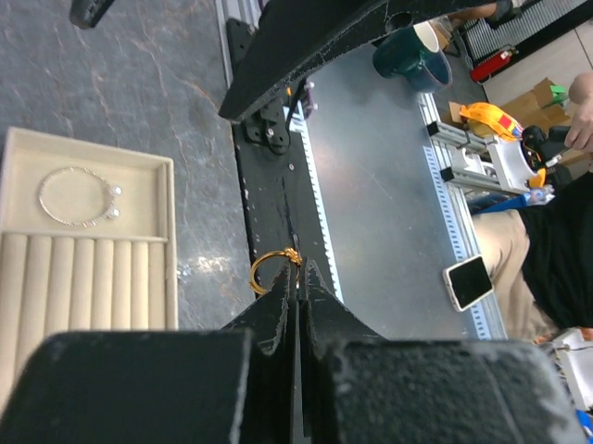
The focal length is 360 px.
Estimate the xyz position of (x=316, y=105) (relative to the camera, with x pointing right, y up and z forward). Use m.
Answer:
(0.023, 0.187, 0.579)

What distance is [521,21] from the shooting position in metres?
3.37

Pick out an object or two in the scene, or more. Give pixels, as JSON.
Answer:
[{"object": "gold ring", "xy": [271, 271]}]

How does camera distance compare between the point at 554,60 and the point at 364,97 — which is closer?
the point at 364,97

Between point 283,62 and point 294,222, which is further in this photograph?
point 294,222

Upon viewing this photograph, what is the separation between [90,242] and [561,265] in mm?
1082

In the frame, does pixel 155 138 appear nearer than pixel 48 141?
No

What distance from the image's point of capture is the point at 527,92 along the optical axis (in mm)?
3370

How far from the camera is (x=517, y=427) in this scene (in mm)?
29

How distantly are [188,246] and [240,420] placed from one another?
1.191ft

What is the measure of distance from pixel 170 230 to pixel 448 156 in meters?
0.70

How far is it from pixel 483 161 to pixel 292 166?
67.2 centimetres

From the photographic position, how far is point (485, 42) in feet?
11.90

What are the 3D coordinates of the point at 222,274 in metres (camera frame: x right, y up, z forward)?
(-0.085, -0.055, 0.394)

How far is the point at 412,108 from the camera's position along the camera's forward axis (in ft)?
2.65

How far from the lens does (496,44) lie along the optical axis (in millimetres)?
3562

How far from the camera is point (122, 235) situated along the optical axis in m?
0.32

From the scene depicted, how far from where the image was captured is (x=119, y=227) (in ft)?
1.11
